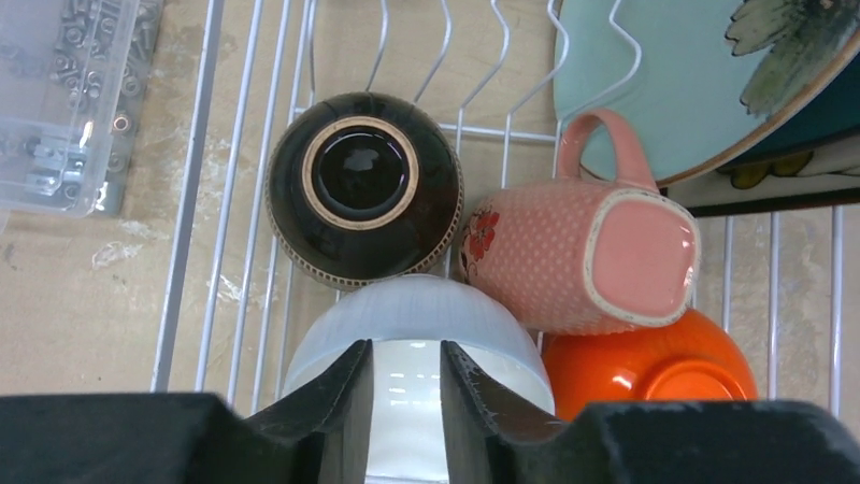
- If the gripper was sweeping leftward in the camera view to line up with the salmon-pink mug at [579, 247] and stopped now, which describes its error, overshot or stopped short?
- Overshot.
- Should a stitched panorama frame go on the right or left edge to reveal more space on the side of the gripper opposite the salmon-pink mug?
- Left.
